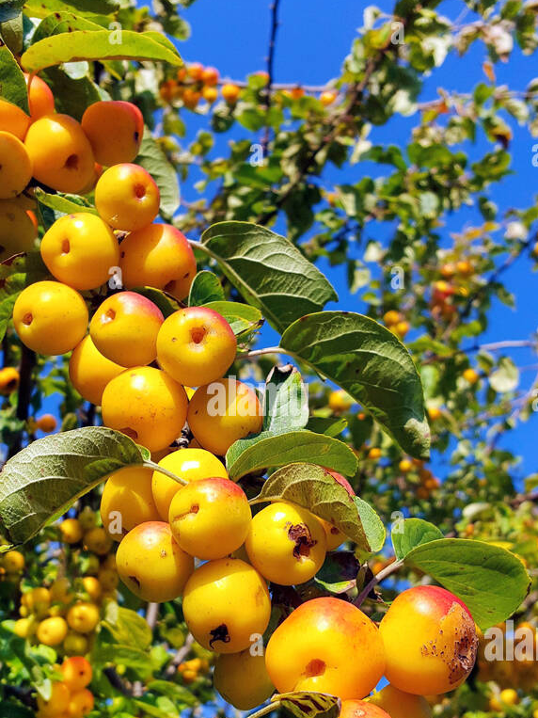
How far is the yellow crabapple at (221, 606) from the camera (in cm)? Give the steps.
Edges: (227, 557), (226, 653)
True span ~ 2.1 cm
Span in the image = sqrt((227 - 226)**2 + (653 - 557)**2) = 96 px
Focal length ~ 950 px
Distance = focal length * true span / span in the image = 950 * 2.1 / 96 = 20.8 cm
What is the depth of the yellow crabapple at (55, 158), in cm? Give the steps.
Edges: (60, 114), (61, 192)
True span ~ 2.2 cm
Span in the image = sqrt((61 - 60)**2 + (192 - 114)**2) = 78 px
Distance = focal length * true span / span in the image = 950 * 2.2 / 78 = 26.8 cm
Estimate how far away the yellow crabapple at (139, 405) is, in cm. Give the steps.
Edges: (105, 386), (181, 432)
True span ~ 2.2 cm
Span in the image = sqrt((181 - 105)**2 + (432 - 386)**2) = 89 px
Distance = focal length * true span / span in the image = 950 * 2.2 / 89 = 23.5 cm
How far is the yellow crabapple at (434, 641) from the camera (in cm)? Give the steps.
Edges: (427, 585), (427, 697)
True span ~ 2.4 cm
Span in the image = 697 - 585 = 112 px
Distance = focal length * true span / span in the image = 950 * 2.4 / 112 = 20.4 cm
